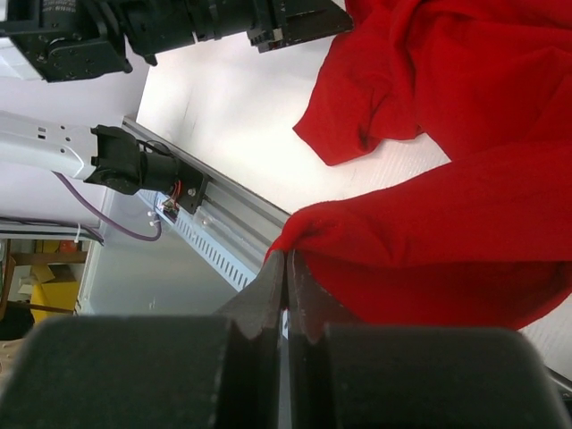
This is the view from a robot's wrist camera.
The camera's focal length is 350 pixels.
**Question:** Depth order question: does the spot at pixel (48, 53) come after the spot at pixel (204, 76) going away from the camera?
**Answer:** No

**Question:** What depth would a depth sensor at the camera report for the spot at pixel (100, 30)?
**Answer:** About 27.7cm

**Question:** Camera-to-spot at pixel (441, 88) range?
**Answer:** About 25.7cm

